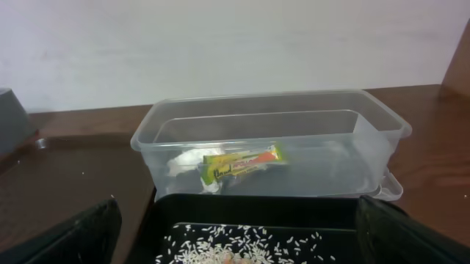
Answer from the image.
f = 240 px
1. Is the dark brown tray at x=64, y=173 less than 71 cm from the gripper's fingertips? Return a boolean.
True
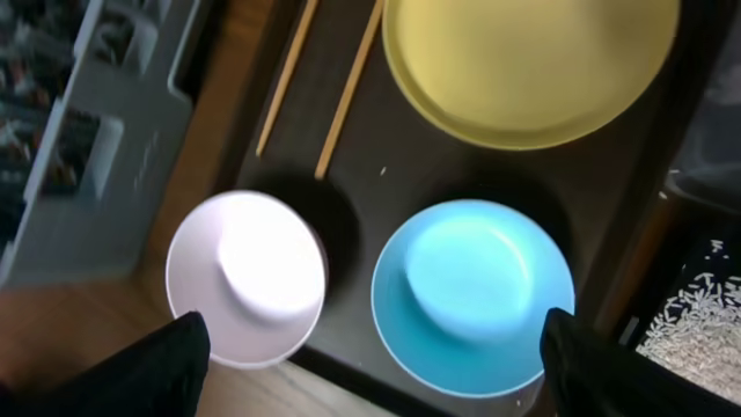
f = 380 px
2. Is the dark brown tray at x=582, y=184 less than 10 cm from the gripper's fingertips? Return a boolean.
False
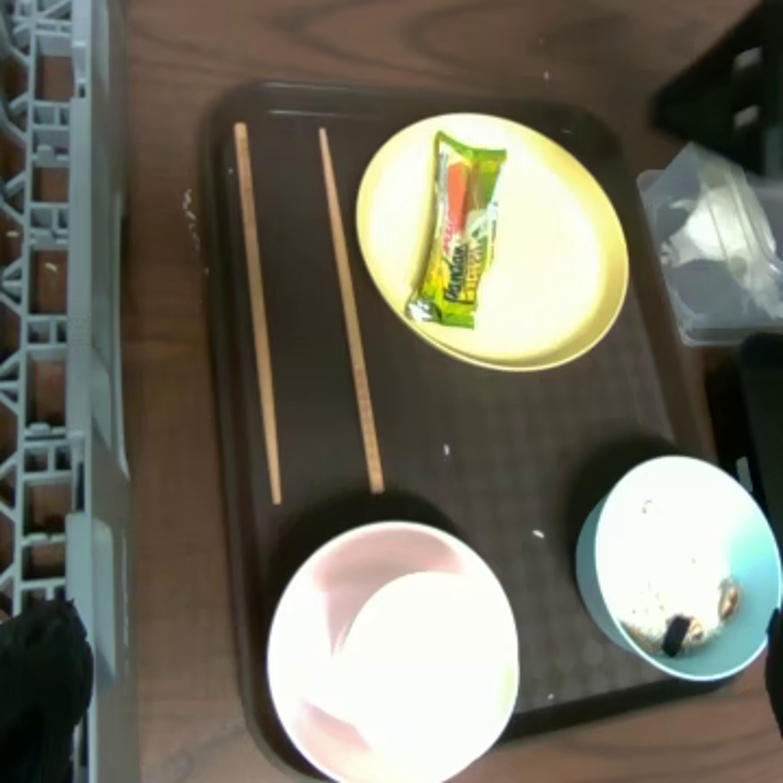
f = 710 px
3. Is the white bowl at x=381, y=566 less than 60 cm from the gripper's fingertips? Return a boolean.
True
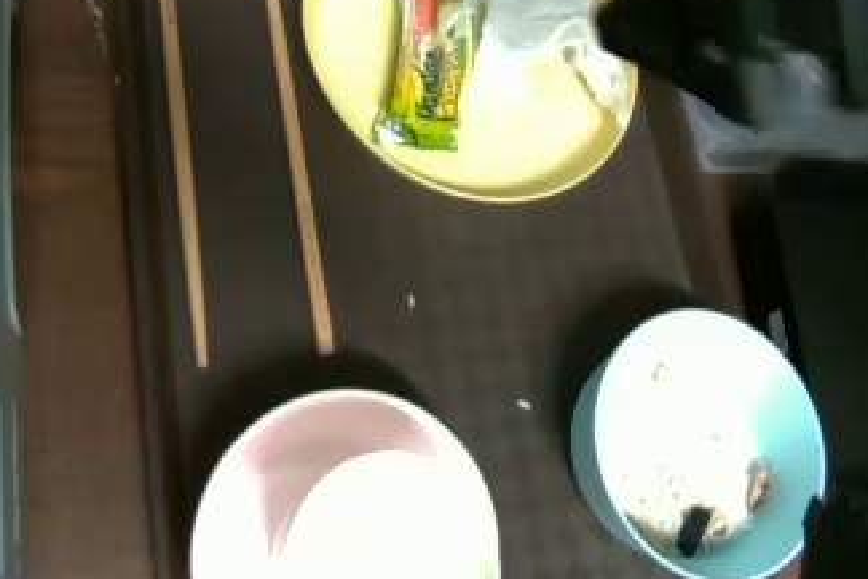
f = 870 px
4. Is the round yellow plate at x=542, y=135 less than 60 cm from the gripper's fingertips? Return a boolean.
True
